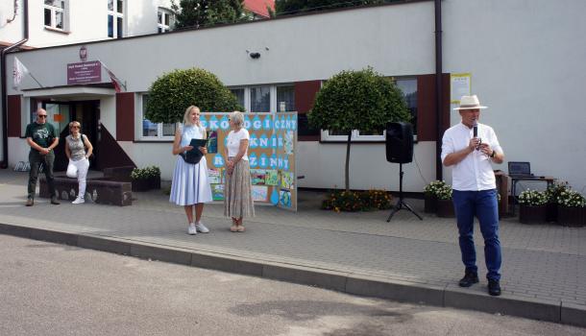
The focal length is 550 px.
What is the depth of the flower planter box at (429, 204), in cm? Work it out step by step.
Edges: (430, 194), (430, 213)
Real size ≈ 37.1 cm
Size in pixels = 213 - 194 = 19 px
Depth = focal length × real size / size in pixels = 550 × 37.1 / 19 = 1073.9 cm
